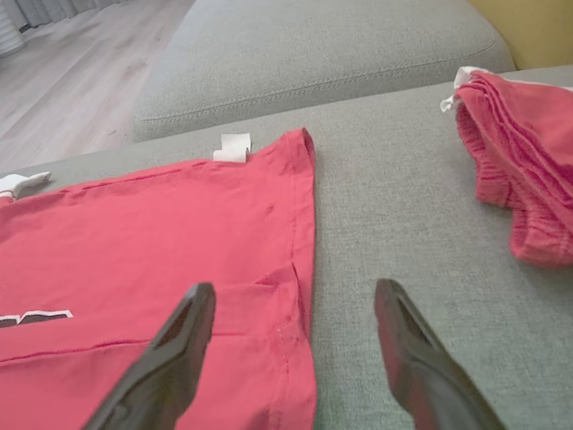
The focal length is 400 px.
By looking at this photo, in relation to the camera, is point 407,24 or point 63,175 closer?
point 63,175

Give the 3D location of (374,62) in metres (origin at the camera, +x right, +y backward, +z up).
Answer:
(0.114, -0.532, 0.195)

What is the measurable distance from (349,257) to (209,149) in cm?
19.4

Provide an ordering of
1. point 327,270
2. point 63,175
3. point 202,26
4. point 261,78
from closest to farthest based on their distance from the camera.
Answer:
1. point 327,270
2. point 63,175
3. point 261,78
4. point 202,26

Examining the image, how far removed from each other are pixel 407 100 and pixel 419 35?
226 millimetres

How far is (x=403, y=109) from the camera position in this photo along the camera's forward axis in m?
0.356

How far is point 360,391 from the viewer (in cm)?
16.5

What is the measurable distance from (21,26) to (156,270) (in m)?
4.211

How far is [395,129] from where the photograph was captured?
1.060 ft

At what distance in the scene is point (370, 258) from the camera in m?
0.217

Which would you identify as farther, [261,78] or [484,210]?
[261,78]

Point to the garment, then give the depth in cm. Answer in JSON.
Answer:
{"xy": [95, 309], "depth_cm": 22.6}

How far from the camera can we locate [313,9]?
0.664 metres

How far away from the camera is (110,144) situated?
135.7 centimetres

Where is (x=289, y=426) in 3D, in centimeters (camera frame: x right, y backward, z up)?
(0.1, -14.1, -8.0)

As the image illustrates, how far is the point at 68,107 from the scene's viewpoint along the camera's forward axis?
1730mm

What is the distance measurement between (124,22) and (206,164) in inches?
116.46

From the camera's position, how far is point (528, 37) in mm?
526
